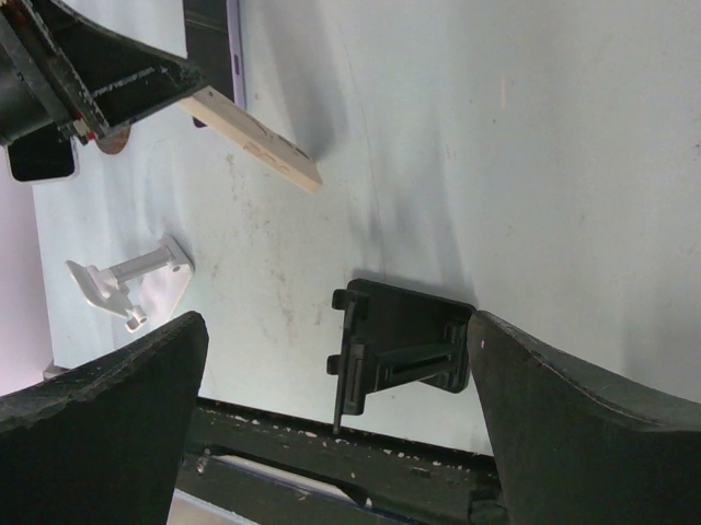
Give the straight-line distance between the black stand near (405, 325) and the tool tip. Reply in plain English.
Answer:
Straight-line range from the fingertips to the black stand near (405, 325): 226 mm.
